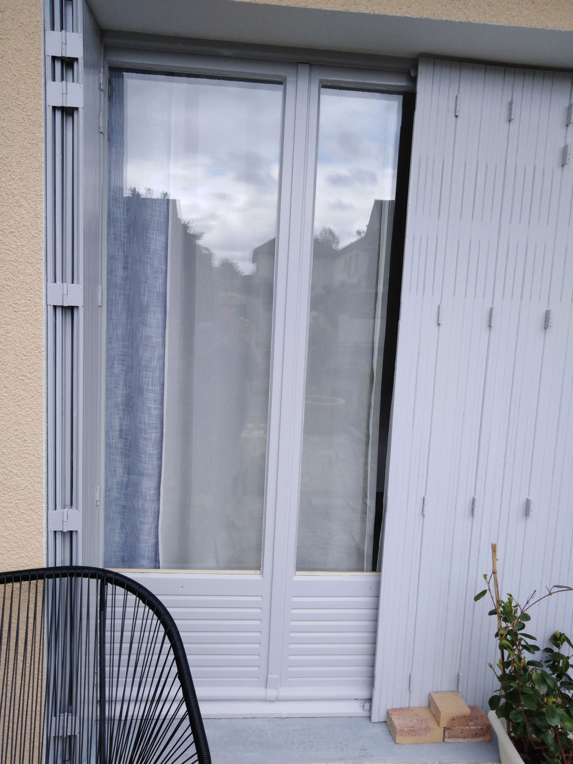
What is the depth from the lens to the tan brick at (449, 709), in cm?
200.4
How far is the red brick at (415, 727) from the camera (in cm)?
200.1
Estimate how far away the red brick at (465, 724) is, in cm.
201.6
